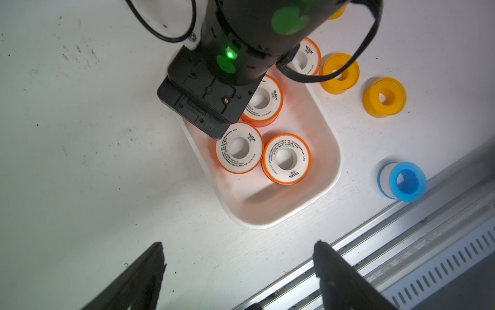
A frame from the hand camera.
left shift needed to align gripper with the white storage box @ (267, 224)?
No.
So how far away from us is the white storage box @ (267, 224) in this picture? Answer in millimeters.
205 millimeters or so.
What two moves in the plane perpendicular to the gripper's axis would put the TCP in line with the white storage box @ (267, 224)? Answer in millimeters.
It's 26 millimeters to the right and 75 millimeters down.
